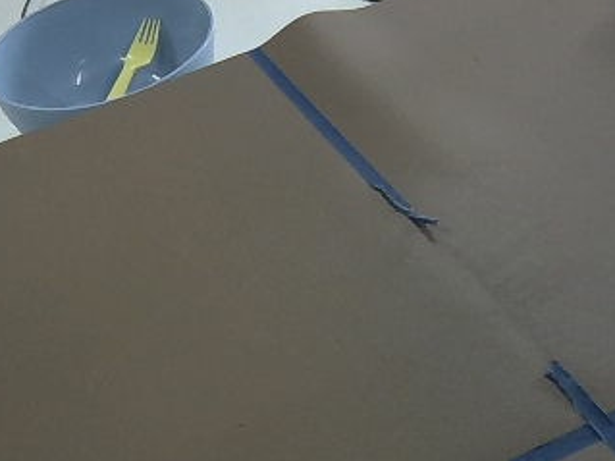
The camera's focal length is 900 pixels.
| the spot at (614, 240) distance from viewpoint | 49.1 centimetres |
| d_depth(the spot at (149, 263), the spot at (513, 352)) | 7.8 centimetres |
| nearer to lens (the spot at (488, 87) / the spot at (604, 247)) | The spot at (604, 247) |
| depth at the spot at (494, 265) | 48.7 centimetres |
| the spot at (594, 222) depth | 50.2 centimetres |
